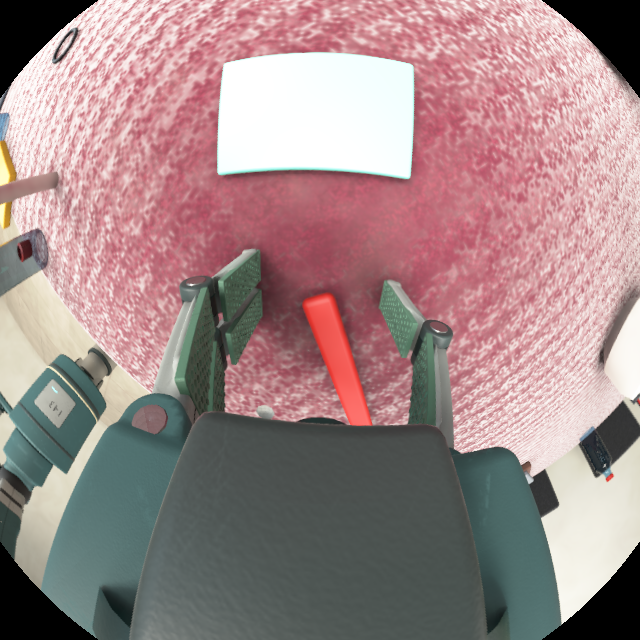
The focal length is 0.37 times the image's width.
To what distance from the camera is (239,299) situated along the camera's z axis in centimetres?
14.3

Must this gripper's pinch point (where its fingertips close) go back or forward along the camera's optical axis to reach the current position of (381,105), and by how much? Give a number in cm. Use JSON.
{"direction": "back", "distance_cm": 6.7}

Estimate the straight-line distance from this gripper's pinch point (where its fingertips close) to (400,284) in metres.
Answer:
0.065

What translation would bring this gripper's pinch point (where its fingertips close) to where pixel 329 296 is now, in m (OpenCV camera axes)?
(0.007, -0.002, 0.009)

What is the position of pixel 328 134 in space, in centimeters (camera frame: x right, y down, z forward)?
(0.6, -12.4, 12.3)

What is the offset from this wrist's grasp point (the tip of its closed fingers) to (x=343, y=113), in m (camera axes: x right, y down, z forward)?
(0.015, -0.122, -0.061)

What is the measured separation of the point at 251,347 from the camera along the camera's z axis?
8.89 inches

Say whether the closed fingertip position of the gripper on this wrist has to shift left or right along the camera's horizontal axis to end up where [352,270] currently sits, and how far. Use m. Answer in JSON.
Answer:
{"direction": "right", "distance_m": 0.025}

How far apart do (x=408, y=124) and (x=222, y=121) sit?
131 millimetres

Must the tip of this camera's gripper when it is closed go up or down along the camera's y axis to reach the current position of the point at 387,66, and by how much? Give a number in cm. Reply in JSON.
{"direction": "up", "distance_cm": 16.1}

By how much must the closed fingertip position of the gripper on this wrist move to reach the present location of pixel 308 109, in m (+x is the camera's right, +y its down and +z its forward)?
(-0.008, -0.125, -0.062)

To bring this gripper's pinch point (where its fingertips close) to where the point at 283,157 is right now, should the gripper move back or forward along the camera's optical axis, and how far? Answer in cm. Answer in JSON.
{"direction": "back", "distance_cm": 4.3}

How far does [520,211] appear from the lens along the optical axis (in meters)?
0.141

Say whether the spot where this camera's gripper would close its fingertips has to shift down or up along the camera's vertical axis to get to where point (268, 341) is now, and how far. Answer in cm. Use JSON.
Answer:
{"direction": "down", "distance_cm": 3.7}

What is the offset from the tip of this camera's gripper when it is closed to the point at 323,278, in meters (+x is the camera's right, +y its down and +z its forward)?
(0.002, -0.017, 0.012)

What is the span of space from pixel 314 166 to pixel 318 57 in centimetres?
9.1

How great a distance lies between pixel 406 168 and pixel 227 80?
0.487ft

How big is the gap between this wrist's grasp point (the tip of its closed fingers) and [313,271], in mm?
25

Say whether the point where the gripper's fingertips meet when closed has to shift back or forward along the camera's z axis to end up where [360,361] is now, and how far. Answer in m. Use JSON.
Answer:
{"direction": "forward", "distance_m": 0.055}

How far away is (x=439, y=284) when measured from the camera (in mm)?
185
